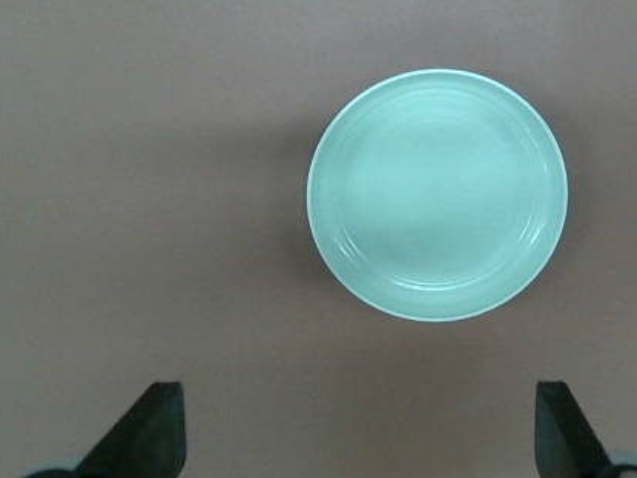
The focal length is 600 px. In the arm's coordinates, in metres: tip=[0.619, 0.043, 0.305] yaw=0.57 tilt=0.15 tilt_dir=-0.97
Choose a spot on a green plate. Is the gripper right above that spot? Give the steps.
Green plate: pixel (436, 85)
Spot straight below the gripper: (383, 155)
Offset right in the image ≈ 0.041 m
Offset up in the image ≈ 0.055 m
Image right, in the arm's axes = (cos(yaw), sin(yaw)) = (cos(0.57), sin(0.57)) = (0.842, 0.540)
Image up, in the arm's axes = (-sin(yaw), cos(yaw)) = (-0.540, 0.842)
Move = offset right * image right + offset up * image up = 0.041 * (0.842, 0.540) + 0.055 * (-0.540, 0.842) = (0.005, 0.068) m
Goal = tip + move = (0.619, 0.043) + (0.005, 0.068) = (0.624, 0.111) m
Distance to move = sqrt(0.005^2 + 0.068^2) = 0.068 m
Lined up (within 0.02 m)? 0.068 >= 0.02, so no
